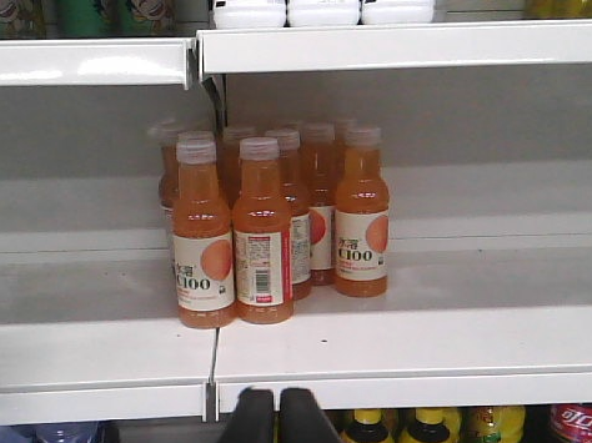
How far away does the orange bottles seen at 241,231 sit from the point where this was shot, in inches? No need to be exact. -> 25 inches
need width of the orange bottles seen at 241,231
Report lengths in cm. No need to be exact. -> 6 centimeters
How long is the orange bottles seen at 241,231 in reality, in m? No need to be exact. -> 0.20 meters
